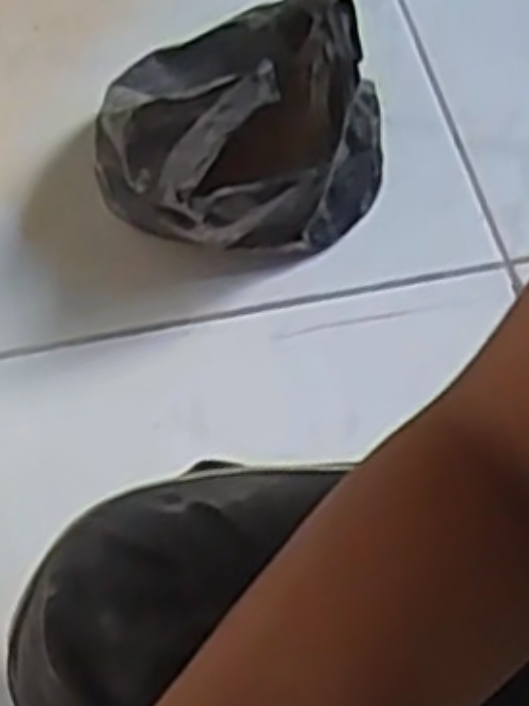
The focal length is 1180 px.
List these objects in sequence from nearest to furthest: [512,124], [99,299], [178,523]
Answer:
[178,523] → [99,299] → [512,124]

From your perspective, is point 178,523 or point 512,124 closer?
point 178,523

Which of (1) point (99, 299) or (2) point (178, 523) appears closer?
(2) point (178, 523)

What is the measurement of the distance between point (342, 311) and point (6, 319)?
20.6 centimetres

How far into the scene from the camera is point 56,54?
0.821 m

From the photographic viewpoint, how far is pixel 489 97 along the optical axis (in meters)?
0.807

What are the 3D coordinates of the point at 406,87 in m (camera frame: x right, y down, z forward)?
(0.092, -0.173, 0.800)

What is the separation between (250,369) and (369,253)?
4.38 inches

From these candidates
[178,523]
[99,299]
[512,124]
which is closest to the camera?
[178,523]

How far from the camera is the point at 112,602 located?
0.444 metres

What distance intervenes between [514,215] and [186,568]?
404 mm

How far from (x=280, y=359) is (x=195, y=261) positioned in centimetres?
8.3

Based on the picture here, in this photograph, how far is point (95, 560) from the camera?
454 millimetres

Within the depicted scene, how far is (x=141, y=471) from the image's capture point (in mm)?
686

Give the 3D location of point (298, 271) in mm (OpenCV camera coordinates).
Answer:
(20, -50, 744)

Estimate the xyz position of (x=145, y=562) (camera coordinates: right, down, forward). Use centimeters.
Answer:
(-4.6, 8.2, 45.4)

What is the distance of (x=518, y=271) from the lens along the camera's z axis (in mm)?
757

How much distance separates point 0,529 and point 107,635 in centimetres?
23.7

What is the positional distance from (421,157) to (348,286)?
106mm

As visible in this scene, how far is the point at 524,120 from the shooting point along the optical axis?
31.62 inches

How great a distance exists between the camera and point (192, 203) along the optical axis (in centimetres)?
65.3

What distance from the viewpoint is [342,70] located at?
0.622 metres
